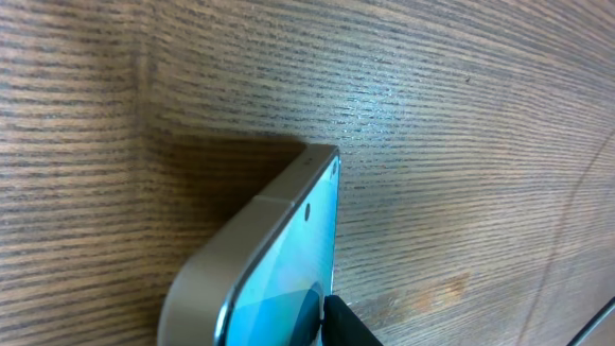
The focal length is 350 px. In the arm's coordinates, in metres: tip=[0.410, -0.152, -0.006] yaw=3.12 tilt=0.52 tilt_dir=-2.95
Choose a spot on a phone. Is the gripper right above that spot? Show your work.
Phone: at (241, 316)
Where the gripper would land: (273, 313)
Error right in the image ~ -0.022 m
Error up in the image ~ 0.030 m
Image right, in the arm's axes = (cos(yaw), sin(yaw)) = (cos(3.12), sin(3.12)) = (-1.000, 0.022)
Image up, in the arm's axes = (-sin(yaw), cos(yaw)) = (-0.022, -1.000)
Move = error right * image right + error up * image up = -0.022 * (-1.000, 0.022) + 0.030 * (-0.022, -1.000) = (0.021, -0.030) m
Target = tip + move = (0.410, -0.152) + (0.021, -0.030) = (0.431, -0.182) m
Distance to move = sqrt(0.021**2 + (-0.030)**2) = 0.037 m
Lined up (within 0.02 m)? 0.037 >= 0.02, so no
